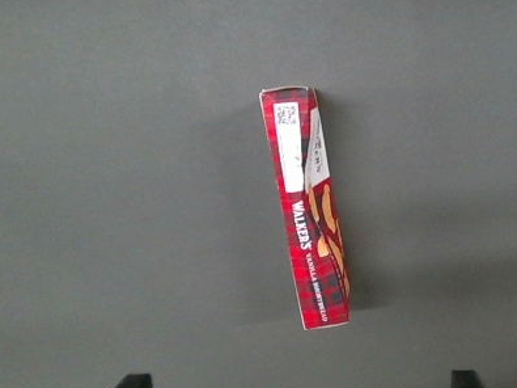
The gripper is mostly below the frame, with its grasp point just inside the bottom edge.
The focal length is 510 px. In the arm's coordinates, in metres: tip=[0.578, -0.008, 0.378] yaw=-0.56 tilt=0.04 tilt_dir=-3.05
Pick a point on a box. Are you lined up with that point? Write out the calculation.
Box: at (289, 108)
Going straight down, the gripper lands at: (335, 194)
Gap right in the image ≈ -0.033 m
Gap up in the image ≈ 0.087 m
Image right, in the arm's axes = (cos(yaw), sin(yaw)) = (cos(-0.56), sin(-0.56)) = (0.847, -0.531)
Image up, in the arm's axes = (-sin(yaw), cos(yaw)) = (0.531, 0.847)
Move = gap right × image right + gap up × image up = -0.033 × (0.847, -0.531) + 0.087 × (0.531, 0.847) = (0.018, 0.091) m
New position = tip + move = (0.578, -0.008) + (0.018, 0.091) = (0.596, 0.083) m
Length of the move = √(0.018² + 0.091²) = 0.093 m
Lined up (within 0.02 m)? 0.093 ≥ 0.02, so no
